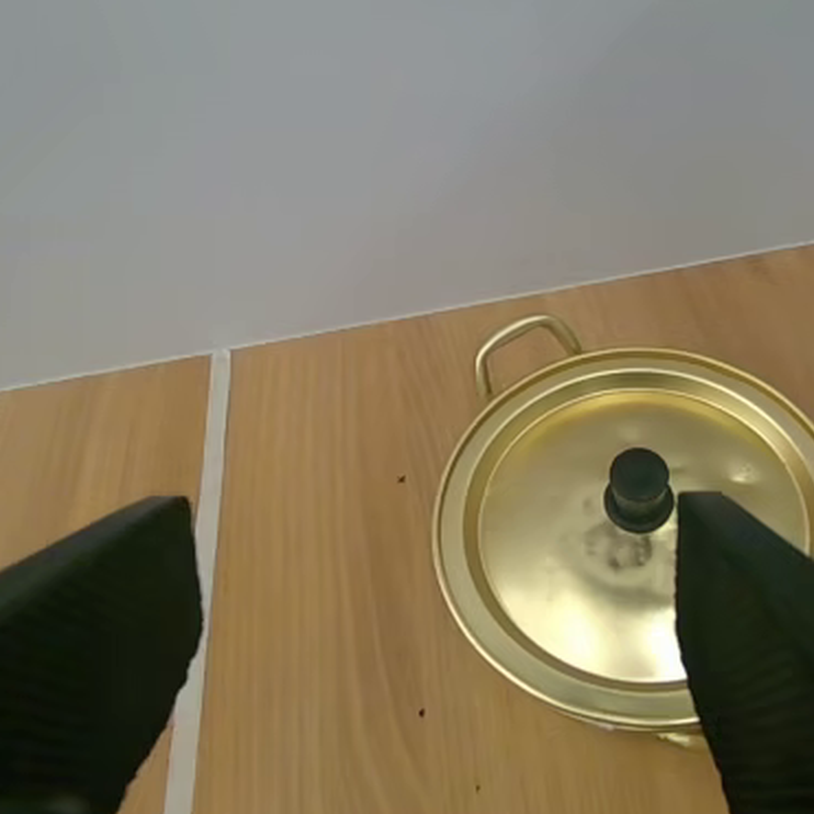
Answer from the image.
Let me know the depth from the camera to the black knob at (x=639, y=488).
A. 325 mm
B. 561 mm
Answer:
A. 325 mm
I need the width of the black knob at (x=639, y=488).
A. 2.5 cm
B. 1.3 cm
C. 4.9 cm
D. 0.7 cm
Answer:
A. 2.5 cm
